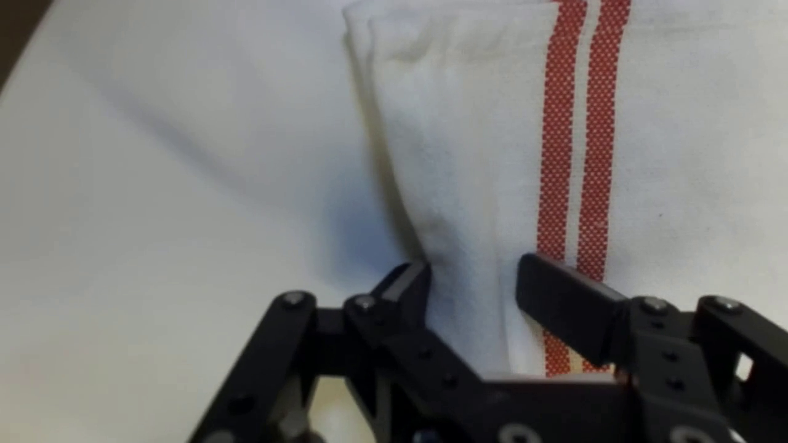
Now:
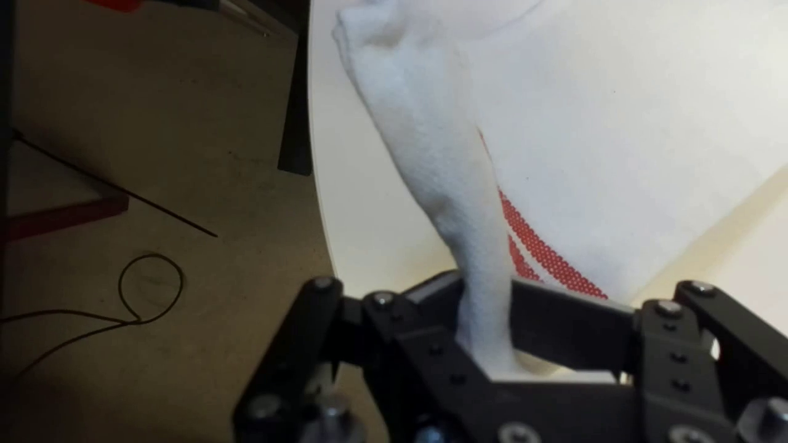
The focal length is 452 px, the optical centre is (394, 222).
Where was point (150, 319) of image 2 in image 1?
out of view
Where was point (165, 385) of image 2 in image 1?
out of view
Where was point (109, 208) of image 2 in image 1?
out of view
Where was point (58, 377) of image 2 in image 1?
out of view
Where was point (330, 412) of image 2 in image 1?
on the gripper
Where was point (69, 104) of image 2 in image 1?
out of view
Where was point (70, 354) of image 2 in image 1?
out of view
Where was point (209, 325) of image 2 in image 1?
out of view
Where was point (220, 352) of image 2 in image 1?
out of view
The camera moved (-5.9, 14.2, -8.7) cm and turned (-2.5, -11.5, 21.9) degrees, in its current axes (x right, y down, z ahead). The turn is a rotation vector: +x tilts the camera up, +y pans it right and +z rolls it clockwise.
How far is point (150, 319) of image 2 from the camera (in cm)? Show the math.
Match in image 1: out of view, so can't triangulate
Depth by eye ≈ 116.0 cm
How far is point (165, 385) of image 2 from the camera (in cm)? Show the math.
Match in image 1: out of view, so can't triangulate
Depth by eye ≈ 120.2 cm
